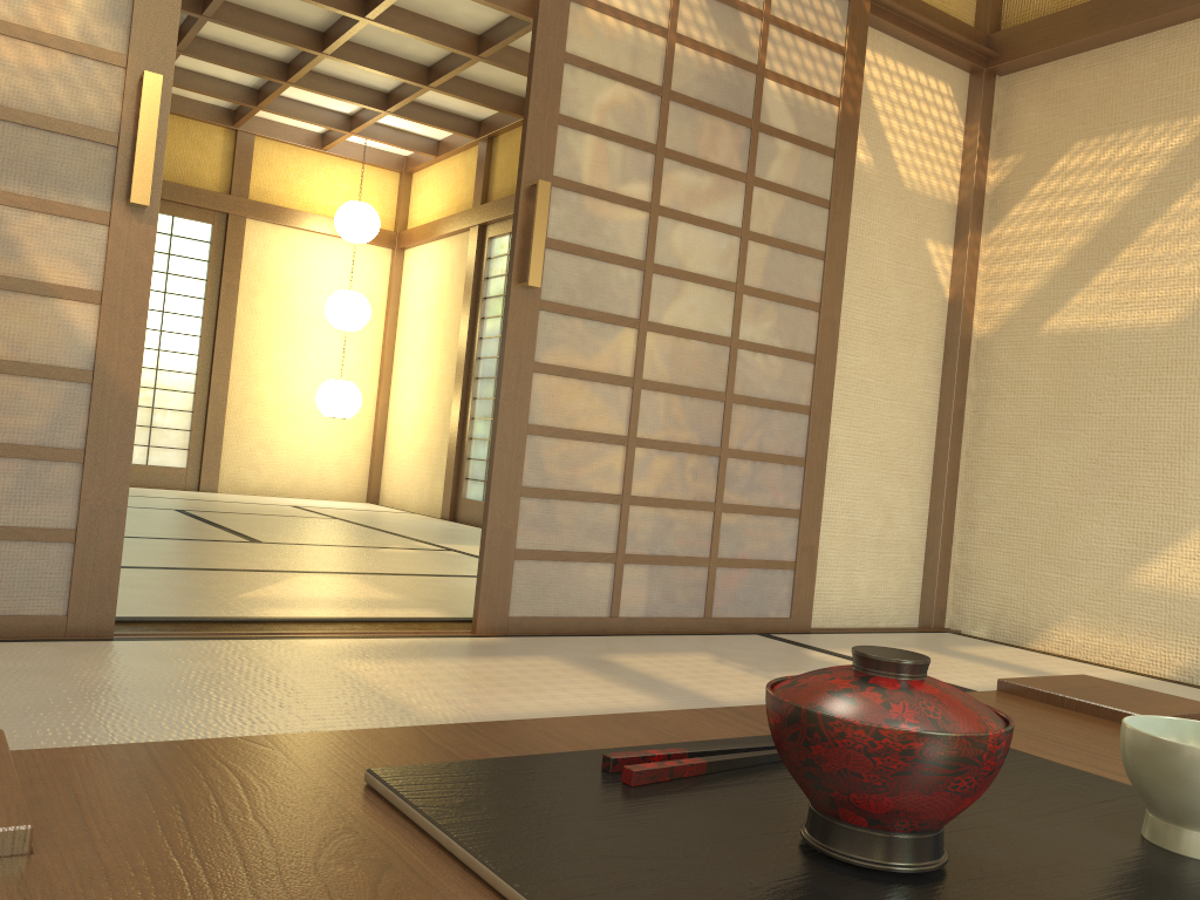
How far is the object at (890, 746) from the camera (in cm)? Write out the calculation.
Edges: (769, 730), (1012, 730)
Actual size ≈ 10.2 cm
Apparent size = 1012 - 769 = 243 px
Focal length ≈ 1040 px
Distance from the camera = focal length * actual size / apparent size = 1040 * 10.2 / 243 = 43.7 cm
